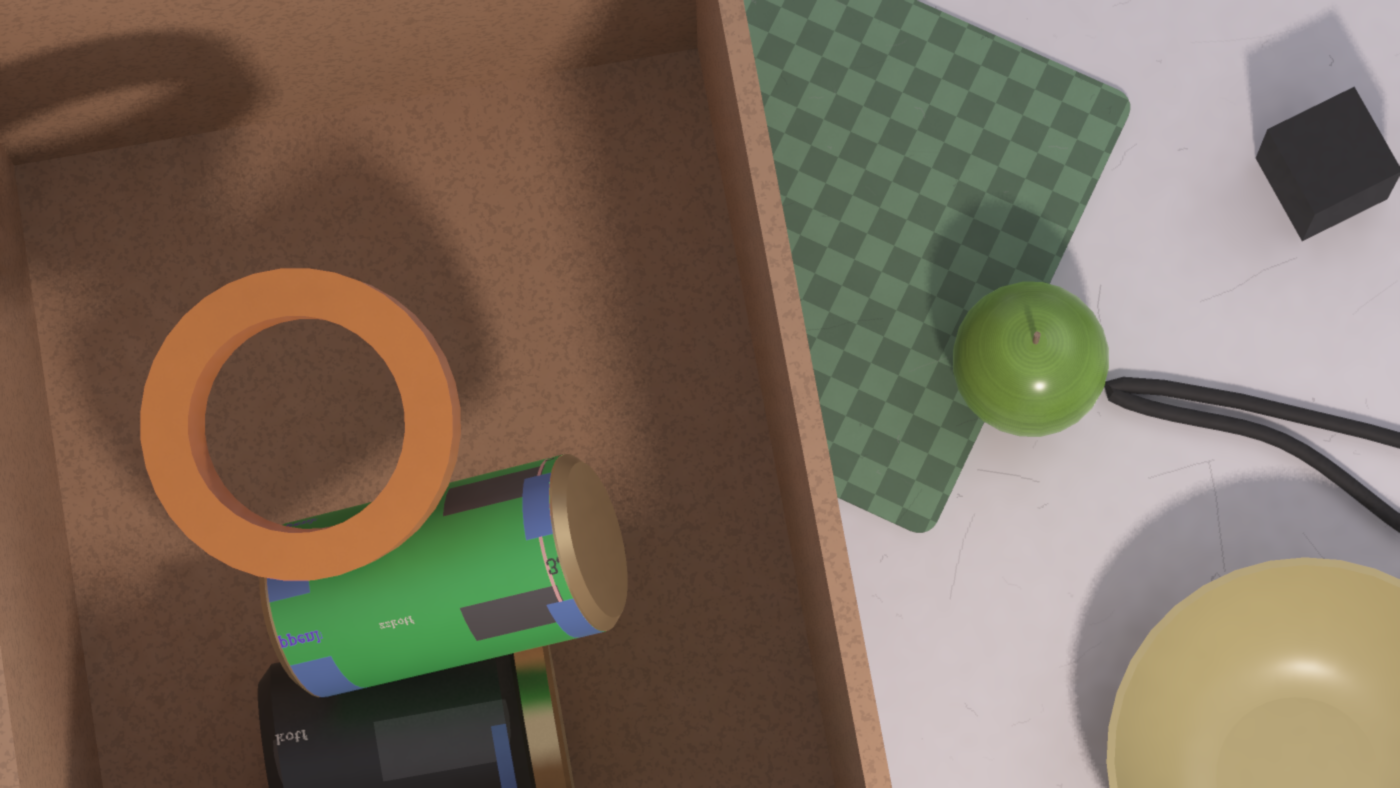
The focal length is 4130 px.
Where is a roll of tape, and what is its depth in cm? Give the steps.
Pixel: (191, 462)
Endpoints: (148, 375), (450, 475)
Span in pixels = sqrt((450 - 148)^2 + (475 - 375)^2) = 318 px
Real span ≈ 11.1 cm
Depth = focal length * real span / span in pixels = 4130 * 11.1 / 318 = 144.2 cm
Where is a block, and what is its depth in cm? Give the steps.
Pixel: (1328, 163)
Endpoints: (1273, 190), (1382, 136)
Span in pixels = sqrt((1382 - 1273)^2 + (190 - 136)^2) = 122 px
Real span ≈ 5.0 cm
Depth = focal length * real span / span in pixels = 4130 * 5.0 / 122 = 169.3 cm
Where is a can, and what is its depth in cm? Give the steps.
Pixel: (459, 582)
Endpoints: (265, 621), (620, 533)
Span in pixels = sqrt((620 - 265)^2 + (621 - 533)^2) = 366 px
Real span ≈ 13.4 cm
Depth = focal length * real span / span in pixels = 4130 * 13.4 / 366 = 151.2 cm
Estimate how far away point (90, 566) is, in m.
1.64
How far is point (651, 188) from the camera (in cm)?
167.7
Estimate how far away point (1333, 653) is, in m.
1.62
